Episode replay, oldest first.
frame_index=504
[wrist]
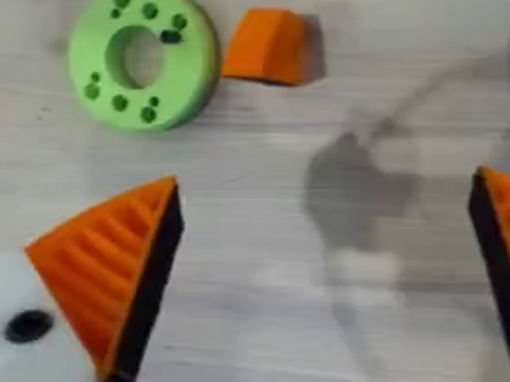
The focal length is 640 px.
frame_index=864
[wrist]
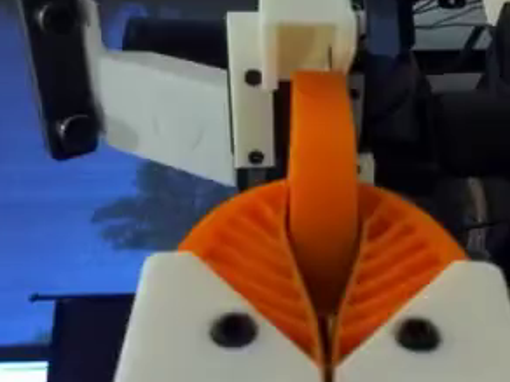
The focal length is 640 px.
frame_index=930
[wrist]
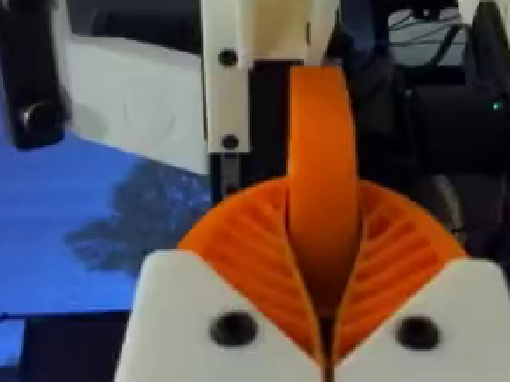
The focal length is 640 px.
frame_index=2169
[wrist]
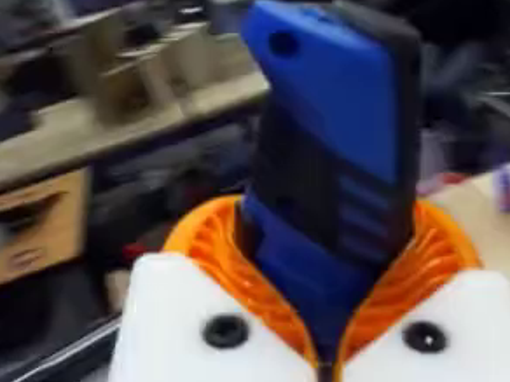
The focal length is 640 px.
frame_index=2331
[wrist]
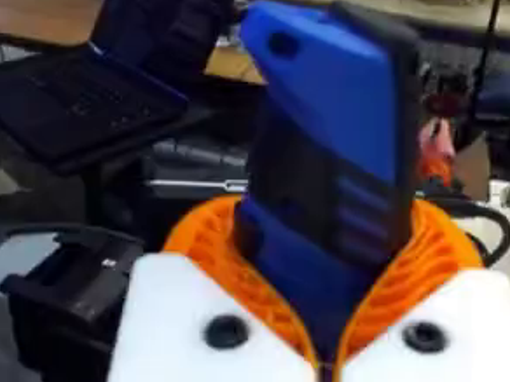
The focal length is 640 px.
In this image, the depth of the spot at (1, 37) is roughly 55.7 inches.
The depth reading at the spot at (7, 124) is 34.3 inches.
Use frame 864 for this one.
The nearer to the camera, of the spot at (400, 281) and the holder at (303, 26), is the spot at (400, 281).
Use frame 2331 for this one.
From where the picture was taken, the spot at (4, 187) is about 79.7 inches away.
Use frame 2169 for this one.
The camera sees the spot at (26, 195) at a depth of 65.4 inches.
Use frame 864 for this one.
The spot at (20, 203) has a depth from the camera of 96.4 inches.
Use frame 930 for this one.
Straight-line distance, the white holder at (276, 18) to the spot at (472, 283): 5.9 inches.
